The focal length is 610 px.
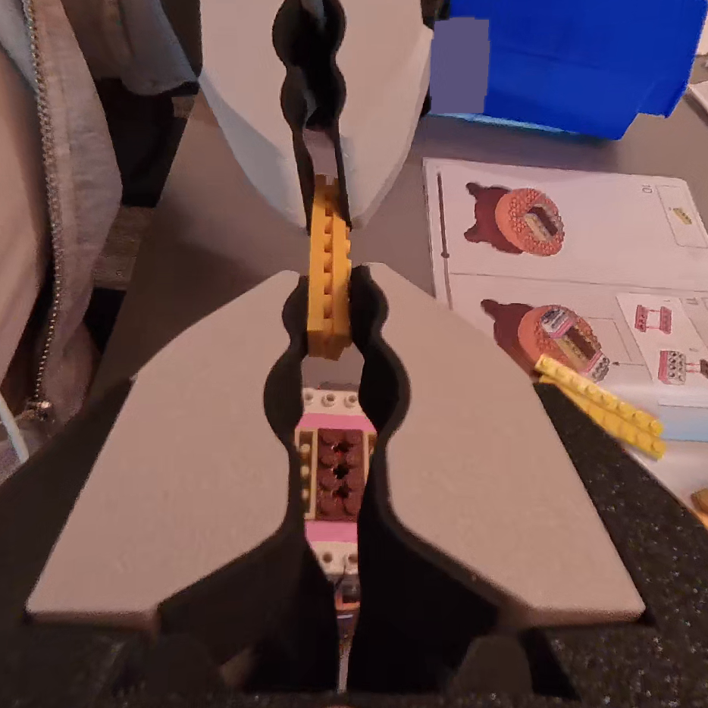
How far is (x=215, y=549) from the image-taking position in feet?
0.230

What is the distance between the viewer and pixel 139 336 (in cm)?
30.4

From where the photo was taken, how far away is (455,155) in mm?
402

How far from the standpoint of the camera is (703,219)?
0.389 metres
